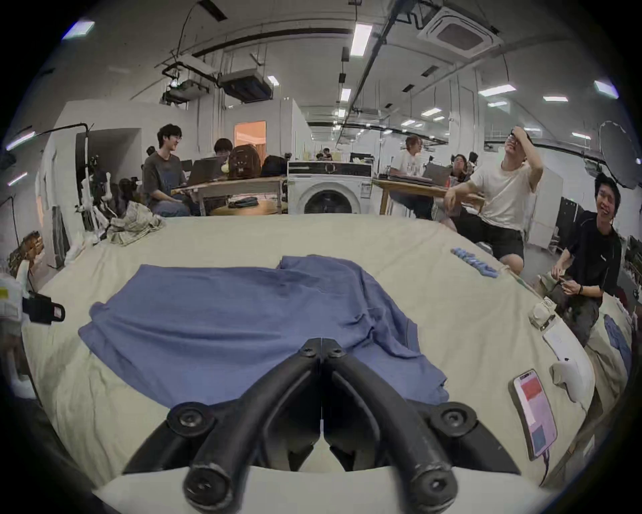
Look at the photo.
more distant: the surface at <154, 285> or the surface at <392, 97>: the surface at <392, 97>
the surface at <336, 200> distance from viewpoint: 52.1 in
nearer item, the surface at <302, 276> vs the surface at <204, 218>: the surface at <302, 276>
